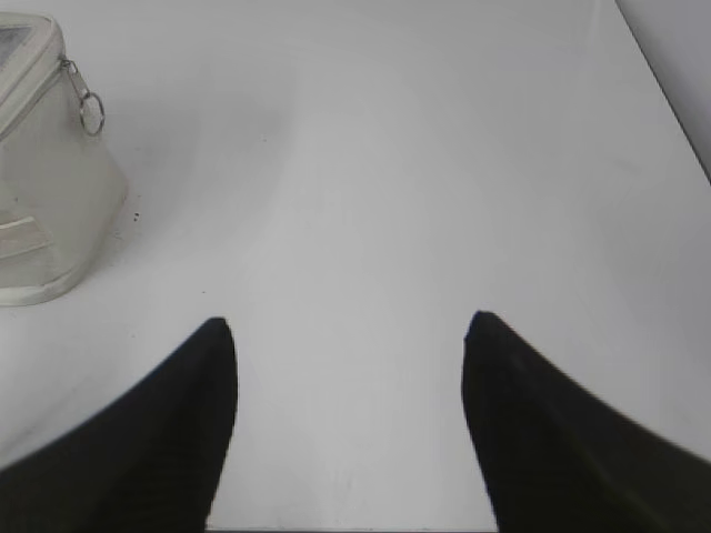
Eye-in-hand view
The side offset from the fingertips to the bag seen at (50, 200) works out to 17.3 centimetres left.
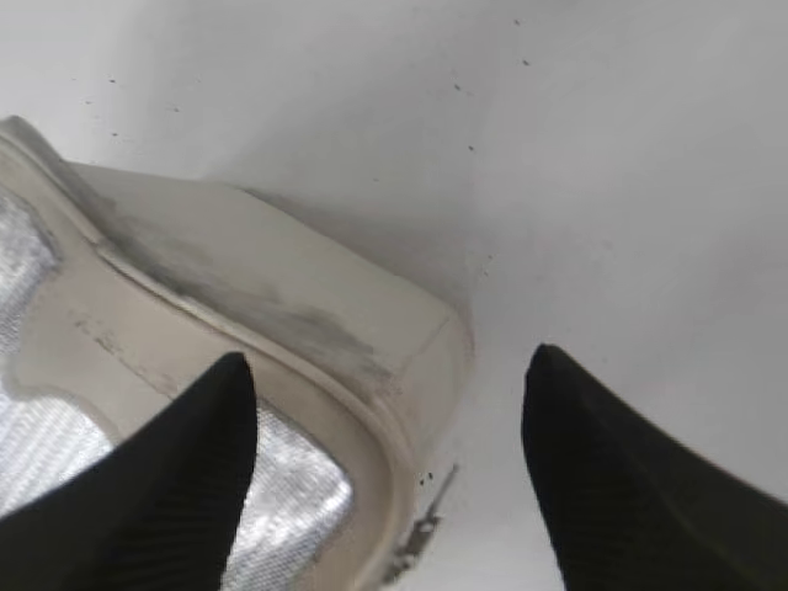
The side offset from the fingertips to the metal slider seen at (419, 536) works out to 1.5 centimetres right.
